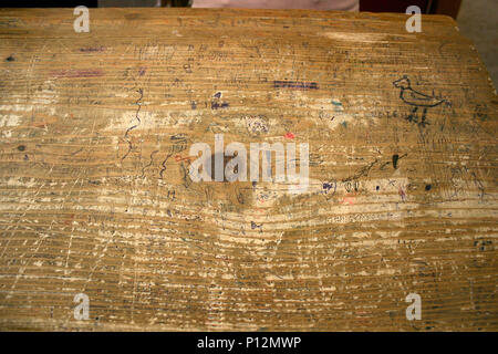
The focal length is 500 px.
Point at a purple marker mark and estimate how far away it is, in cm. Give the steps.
Location: (296, 85)
Edges: (273, 84), (318, 86)
Span in pixels = √((318 - 273)² + (86 - 84)²) = 45 px
True span ≈ 5.5 cm
Distance = focal length × true span / span in pixels = 500 × 5.5 / 45 = 61.1 cm
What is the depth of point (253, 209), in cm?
55.7
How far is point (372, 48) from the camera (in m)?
0.652
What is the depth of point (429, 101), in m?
0.615
